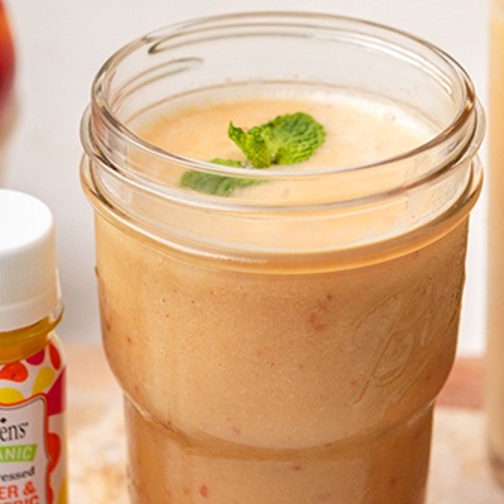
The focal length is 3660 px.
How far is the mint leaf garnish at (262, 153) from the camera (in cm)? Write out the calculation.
Endpoints: (180, 182), (319, 122)
True span ≈ 3.2 cm
Apparent span = √((319 − 180)² + (182 − 122)²) = 151 px
Depth = focal length × true span ÷ apparent span = 3660 × 3.2 ÷ 151 = 77.6 cm
